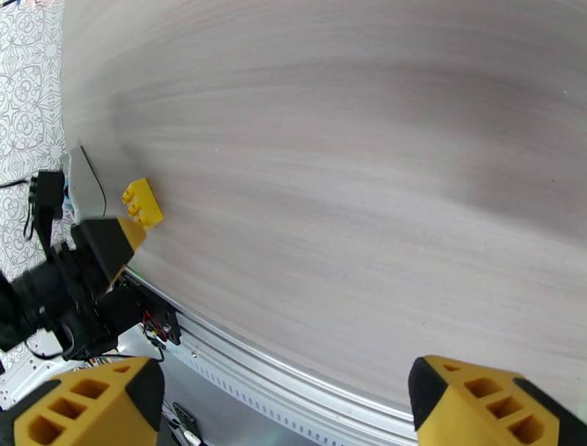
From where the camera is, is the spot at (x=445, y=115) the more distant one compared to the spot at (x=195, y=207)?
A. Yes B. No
B
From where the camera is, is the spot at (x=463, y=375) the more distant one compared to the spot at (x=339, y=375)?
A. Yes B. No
B
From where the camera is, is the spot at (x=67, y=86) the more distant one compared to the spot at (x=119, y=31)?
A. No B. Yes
B
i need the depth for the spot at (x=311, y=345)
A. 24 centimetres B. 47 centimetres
A
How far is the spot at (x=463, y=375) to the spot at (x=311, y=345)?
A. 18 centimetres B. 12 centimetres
A
